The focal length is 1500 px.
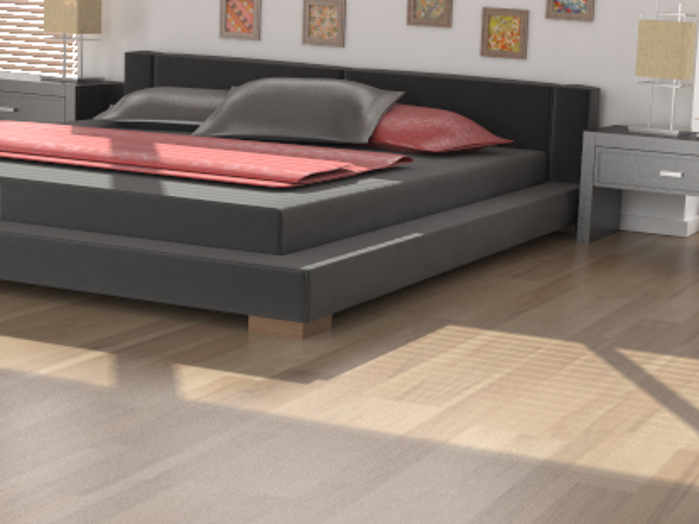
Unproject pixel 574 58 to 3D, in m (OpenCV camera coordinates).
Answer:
(0.90, -0.82, 5.96)

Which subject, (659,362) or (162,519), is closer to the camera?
(162,519)

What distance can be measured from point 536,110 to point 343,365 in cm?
250

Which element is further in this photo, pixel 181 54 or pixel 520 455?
pixel 181 54

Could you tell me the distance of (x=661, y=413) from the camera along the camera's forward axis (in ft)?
10.8

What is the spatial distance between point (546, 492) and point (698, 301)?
1975 millimetres

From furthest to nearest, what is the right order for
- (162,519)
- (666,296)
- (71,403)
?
(666,296)
(71,403)
(162,519)

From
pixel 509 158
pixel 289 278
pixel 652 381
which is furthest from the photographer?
pixel 509 158

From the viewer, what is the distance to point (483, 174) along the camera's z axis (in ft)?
17.3

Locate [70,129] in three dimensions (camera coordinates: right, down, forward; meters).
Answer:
(-0.99, -0.48, 5.53)

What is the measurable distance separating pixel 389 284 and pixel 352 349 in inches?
19.5

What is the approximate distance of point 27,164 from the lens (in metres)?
4.73

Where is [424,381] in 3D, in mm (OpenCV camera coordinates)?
(177, 280, 3523)

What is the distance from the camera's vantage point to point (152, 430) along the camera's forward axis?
3.08 metres

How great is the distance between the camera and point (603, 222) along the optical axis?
572cm

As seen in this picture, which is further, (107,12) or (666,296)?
(107,12)

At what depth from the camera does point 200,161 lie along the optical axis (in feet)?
15.1

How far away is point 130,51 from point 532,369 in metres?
3.57

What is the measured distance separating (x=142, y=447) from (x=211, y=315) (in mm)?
1200

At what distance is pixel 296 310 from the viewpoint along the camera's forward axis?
12.7 feet

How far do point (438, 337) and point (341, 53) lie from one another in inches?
107

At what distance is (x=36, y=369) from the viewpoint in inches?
139

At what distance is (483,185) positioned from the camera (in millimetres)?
5284
